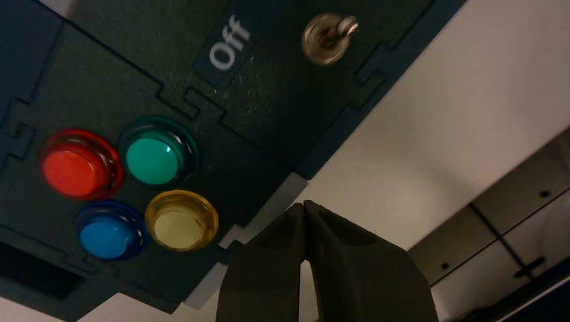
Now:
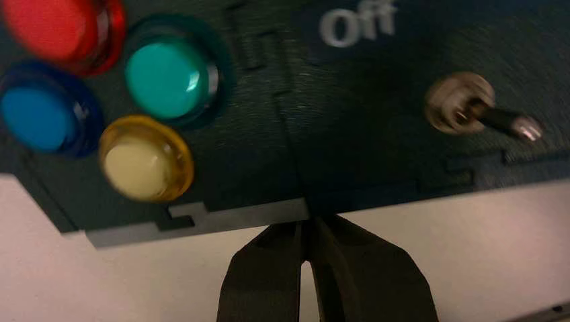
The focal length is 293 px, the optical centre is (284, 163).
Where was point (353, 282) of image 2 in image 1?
on the gripper
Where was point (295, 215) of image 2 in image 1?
on the gripper
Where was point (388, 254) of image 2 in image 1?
on the gripper
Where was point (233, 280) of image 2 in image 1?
on the gripper
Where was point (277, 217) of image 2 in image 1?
on the gripper
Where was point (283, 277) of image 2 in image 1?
on the gripper
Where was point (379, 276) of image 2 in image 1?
on the gripper
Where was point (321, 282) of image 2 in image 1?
on the gripper
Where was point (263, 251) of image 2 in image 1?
on the gripper
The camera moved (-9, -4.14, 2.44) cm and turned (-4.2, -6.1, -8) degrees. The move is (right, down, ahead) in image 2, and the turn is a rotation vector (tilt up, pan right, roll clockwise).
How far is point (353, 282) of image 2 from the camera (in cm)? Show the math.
Same point in image 1: it moves with the camera, so can't triangulate
Estimated depth ≈ 7.1 cm
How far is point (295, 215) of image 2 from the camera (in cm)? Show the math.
Same point in image 1: it moves with the camera, so can't triangulate
Estimated depth ≈ 10.9 cm
